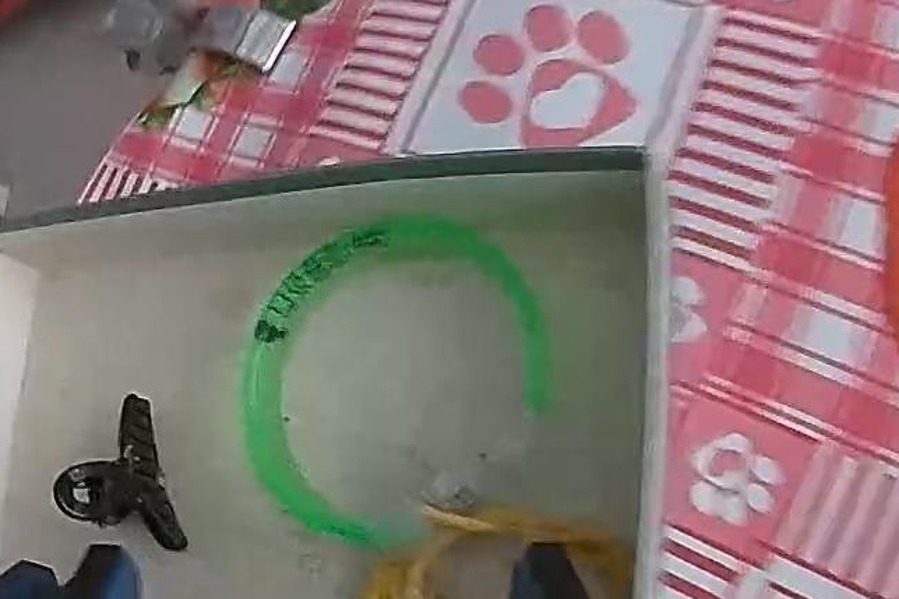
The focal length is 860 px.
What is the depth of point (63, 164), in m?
1.13
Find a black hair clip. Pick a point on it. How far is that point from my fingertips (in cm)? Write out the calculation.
Where the fingertips would meet: pixel (328, 587), depth ≈ 12.9 cm
Black hair clip: pixel (91, 490), depth ≈ 22.3 cm
Ahead = object depth − fingertip depth = 22.3 − 12.9 = 9.4 cm
Right of the fingertips ≈ -6.3 cm
Down from the fingertips ≈ 0.1 cm
Total distance = √(ahead² + right² + down²) = √(9.4² + (-6.3)² + 0.1²) = 11.3 cm
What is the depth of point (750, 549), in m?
0.16
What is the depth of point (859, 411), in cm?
15.2
